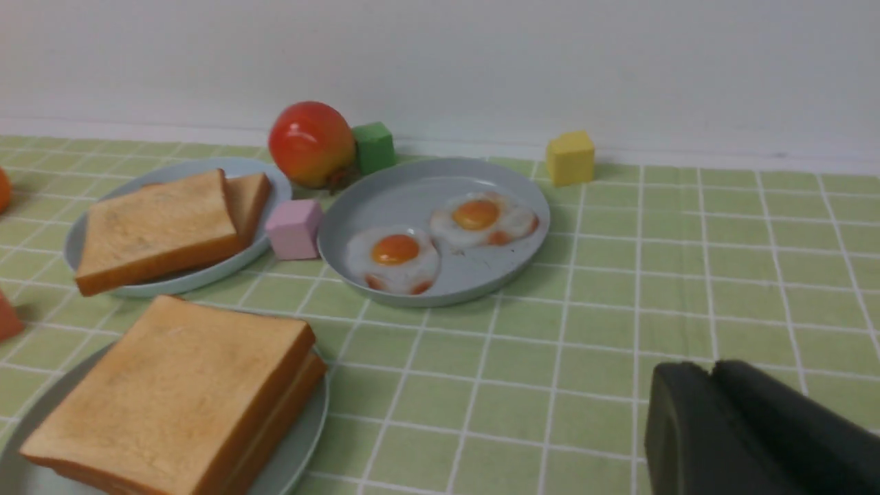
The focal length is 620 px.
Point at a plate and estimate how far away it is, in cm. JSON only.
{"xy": [395, 196], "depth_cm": 56.0}
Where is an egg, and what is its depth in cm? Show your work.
Location: (392, 256)
Edge pixels: (346, 257), (439, 261)
Size in the image = sqrt((439 - 346)^2 + (261 - 257)^2) = 93 px
Actual size: about 7.4 cm
Depth = focal length * actual size / size in the image = 620 * 7.4 / 93 = 49.3 cm
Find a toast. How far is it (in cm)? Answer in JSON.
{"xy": [148, 430], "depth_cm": 33.1}
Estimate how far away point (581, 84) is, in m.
0.572
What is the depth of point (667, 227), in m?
0.499
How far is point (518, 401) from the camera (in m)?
0.380
